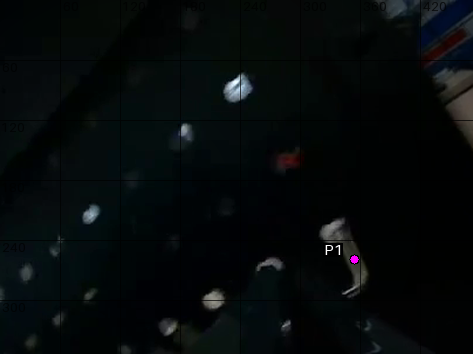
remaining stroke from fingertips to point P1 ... 0.024 m
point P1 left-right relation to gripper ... Right
